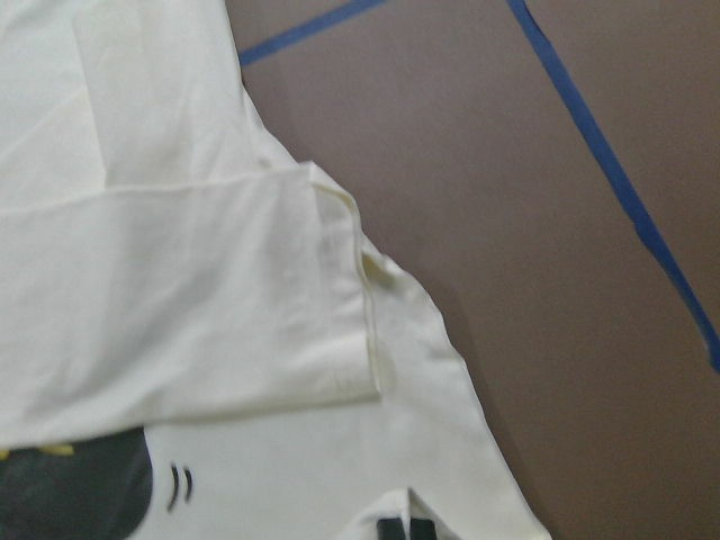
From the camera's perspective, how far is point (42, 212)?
0.304 m

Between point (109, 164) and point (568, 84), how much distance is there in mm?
265

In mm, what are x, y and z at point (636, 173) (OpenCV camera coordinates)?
(143, -49, 271)

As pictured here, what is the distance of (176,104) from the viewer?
0.311 m

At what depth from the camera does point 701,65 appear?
28.1 centimetres

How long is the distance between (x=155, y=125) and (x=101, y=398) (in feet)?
0.519

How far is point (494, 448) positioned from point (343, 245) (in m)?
0.125

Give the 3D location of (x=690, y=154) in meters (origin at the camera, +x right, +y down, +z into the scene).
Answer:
(0.171, -0.059, 0.269)

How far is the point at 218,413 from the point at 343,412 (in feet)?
0.212

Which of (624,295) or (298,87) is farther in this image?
(298,87)

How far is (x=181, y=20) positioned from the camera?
323 mm

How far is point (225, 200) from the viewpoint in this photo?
11.31 inches

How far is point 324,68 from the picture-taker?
305 millimetres

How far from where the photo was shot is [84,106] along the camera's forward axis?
31.9 centimetres

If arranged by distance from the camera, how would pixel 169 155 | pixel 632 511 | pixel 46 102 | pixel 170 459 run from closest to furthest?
1. pixel 632 511
2. pixel 170 459
3. pixel 169 155
4. pixel 46 102

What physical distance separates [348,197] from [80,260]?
155 millimetres

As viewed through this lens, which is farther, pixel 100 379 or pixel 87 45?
pixel 87 45

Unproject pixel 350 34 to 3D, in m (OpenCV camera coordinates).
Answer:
(-0.006, -0.139, 0.308)

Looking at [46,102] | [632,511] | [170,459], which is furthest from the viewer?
[46,102]

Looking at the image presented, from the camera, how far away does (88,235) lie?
0.295 m

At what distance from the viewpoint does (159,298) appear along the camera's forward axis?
281mm

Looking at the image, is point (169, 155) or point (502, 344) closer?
point (502, 344)

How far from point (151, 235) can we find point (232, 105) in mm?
89
